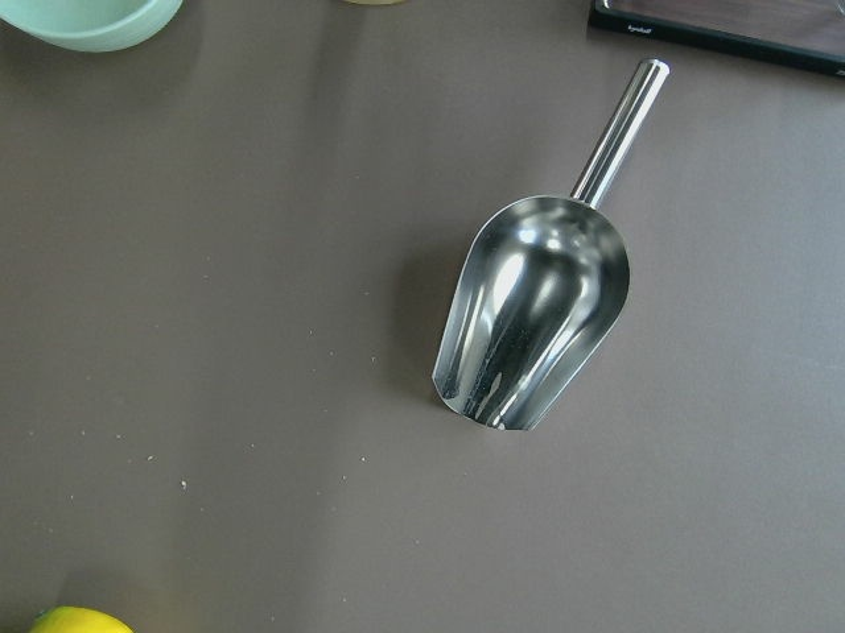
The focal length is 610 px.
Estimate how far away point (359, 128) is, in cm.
40.6
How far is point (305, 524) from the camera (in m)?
0.382
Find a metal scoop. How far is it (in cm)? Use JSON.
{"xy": [541, 293], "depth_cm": 37.6}
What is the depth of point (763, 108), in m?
0.413
